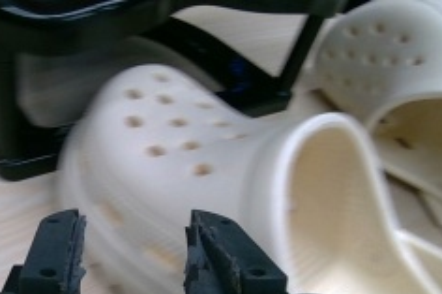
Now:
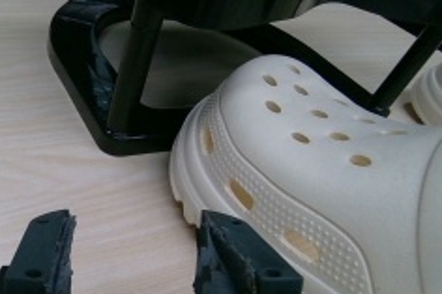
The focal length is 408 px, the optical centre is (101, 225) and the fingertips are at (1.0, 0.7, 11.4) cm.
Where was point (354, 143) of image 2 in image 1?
[201, 151]
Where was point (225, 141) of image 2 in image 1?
[92, 161]
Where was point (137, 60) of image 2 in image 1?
out of view
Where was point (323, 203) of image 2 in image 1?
[171, 215]
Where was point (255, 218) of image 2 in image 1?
[124, 233]
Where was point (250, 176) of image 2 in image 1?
[114, 194]
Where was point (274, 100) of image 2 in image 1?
[134, 114]
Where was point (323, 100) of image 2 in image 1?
[184, 106]
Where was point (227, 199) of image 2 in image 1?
[100, 217]
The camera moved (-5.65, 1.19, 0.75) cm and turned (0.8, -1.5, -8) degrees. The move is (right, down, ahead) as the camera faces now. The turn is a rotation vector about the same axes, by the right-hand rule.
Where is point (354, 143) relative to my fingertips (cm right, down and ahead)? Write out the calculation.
In image 1: (201, 151)
Lens distortion: small
With the camera's turn undone = (201, 151) rotated by (-0.8, 1.5, 8) degrees = (221, 172)
Parallax in x = 221 - 354 = -133 px
Pixels from centre = 221 - 101 = 120 px
Depth = (focal length * move right - pixels from centre * move ahead) / parallax = (408 * (-5.65) - 120 * 0.75) / (-133) = (-2305.2 - 90) / (-133) = -2395.2 / (-133) = 18.0 cm
Right of the camera ≈ 11.3 cm
Down from the camera ≈ -3.7 cm
From the fingertips = (right, down, depth) - fingertips = (11.3, -3.7, 18.0) - (1.0, 0.7, 11.4) = (10.3, -4.4, 6.6) cm
If I closed now, would that point be between the fingertips? no
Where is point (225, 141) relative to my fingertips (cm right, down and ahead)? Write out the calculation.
In image 1: (92, 161)
Lens distortion: small
With the camera's turn undone = (92, 161) rotated by (-0.8, 1.5, 8) degrees = (111, 167)
Parallax in x = 111 - 225 = -114 px
Pixels from centre = 111 - 101 = 10 px
Depth = (focal length * move right - pixels from centre * move ahead) / parallax = (408 * (-5.65) - 10 * 0.75) / (-114) = (-2305.2 - 7.5) / (-114) = -2312.7 / (-114) = 20.3 cm
Right of the camera = (x - centre x) * depth / focal length = (225 - 101) * 20.3 / 408 = 6.2 cm
Down from the camera = (y - centre y) * depth / focal length = (141 - 225) * 20.3 / 408 = -4.2 cm
From the fingertips = (right, down, depth) - fingertips = (6.2, -4.2, 20.3) - (1.0, 0.7, 11.4) = (5.2, -4.9, 8.9) cm
If I closed now, would that point be between the fingertips? no
